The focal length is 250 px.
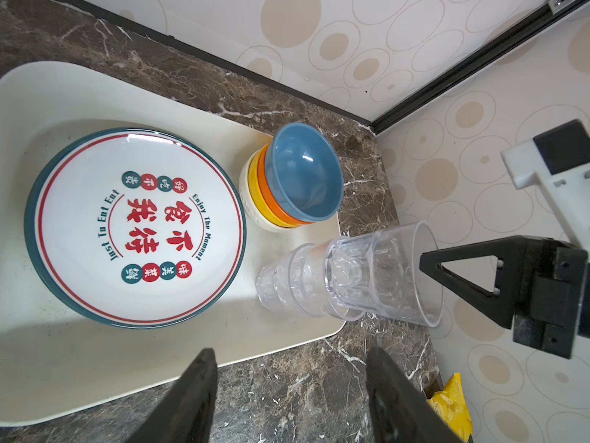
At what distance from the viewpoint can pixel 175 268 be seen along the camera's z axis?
0.899 ft

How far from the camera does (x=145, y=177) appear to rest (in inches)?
10.95

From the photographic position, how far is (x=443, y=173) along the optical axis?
2.167ft

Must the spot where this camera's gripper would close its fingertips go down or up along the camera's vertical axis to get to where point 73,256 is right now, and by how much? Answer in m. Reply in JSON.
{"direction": "up", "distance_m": 0.022}

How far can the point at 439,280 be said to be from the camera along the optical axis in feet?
0.766

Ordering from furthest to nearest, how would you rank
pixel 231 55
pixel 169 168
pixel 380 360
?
pixel 231 55 → pixel 169 168 → pixel 380 360

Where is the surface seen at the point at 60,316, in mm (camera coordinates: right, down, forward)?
(-210, 79, 220)

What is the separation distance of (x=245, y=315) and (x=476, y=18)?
67.4cm

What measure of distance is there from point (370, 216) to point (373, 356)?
52.5 centimetres

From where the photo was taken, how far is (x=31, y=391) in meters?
0.181

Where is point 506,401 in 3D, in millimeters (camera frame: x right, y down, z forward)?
(480, 380, 570)

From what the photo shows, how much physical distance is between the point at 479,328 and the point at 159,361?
68.9cm

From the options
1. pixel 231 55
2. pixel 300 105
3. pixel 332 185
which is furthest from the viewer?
pixel 300 105

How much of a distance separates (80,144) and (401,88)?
0.692 meters

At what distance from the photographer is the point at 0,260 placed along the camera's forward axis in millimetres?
194

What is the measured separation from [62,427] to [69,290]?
0.109m

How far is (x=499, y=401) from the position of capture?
1.902ft

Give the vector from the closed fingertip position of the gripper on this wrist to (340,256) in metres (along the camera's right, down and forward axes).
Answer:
(0.046, -0.019, 0.149)

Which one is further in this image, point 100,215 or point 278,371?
point 278,371

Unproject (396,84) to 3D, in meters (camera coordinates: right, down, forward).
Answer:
(0.258, -0.326, 0.636)

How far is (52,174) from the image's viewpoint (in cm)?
21.4

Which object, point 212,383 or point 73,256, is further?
point 73,256

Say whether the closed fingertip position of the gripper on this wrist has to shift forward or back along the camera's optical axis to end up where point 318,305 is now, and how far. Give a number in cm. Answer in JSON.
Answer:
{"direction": "forward", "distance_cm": 16.4}

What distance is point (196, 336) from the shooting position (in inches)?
11.26

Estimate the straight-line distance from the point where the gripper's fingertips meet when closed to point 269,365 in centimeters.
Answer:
27.8

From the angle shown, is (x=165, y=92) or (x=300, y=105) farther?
(x=300, y=105)

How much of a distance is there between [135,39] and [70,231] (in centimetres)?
26.6
